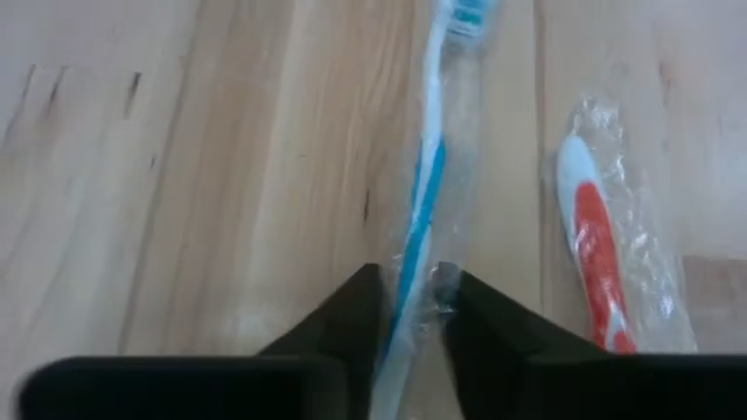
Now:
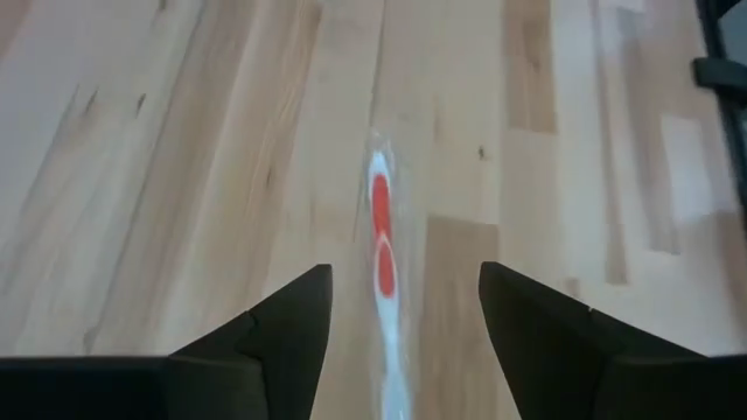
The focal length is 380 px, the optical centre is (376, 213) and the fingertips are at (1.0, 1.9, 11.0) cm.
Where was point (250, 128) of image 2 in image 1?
[323, 115]
